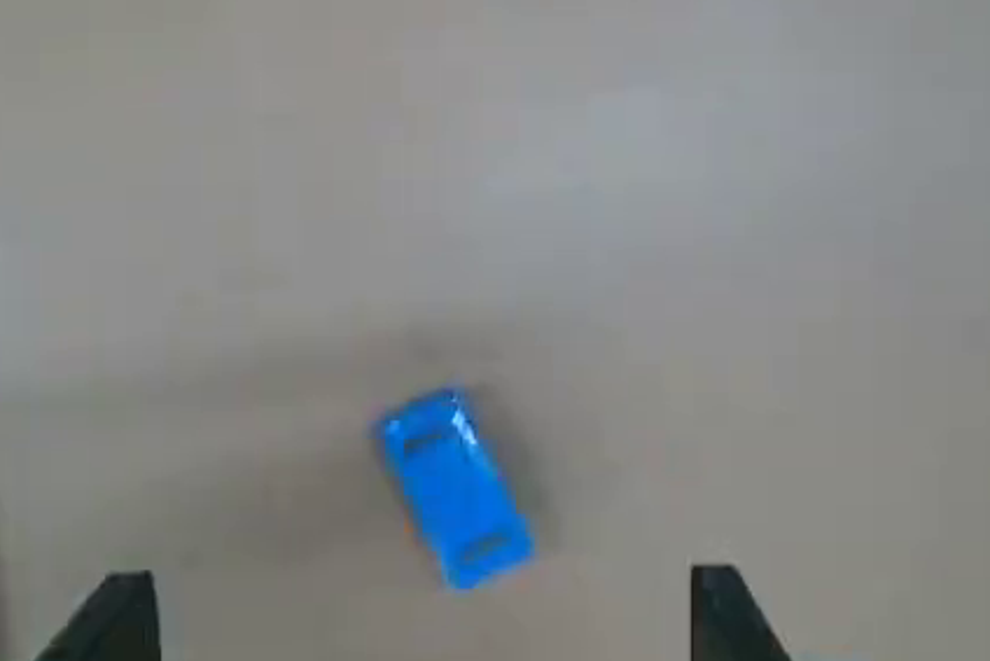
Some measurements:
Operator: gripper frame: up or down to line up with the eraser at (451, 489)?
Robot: For pointing at the eraser at (451, 489), the required vertical shift in the gripper's frame is down.
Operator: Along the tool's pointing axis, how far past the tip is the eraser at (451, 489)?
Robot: The along-axis distance from the fingertips to the eraser at (451, 489) works out to 35.9 cm.
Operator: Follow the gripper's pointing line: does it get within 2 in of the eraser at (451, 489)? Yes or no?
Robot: No
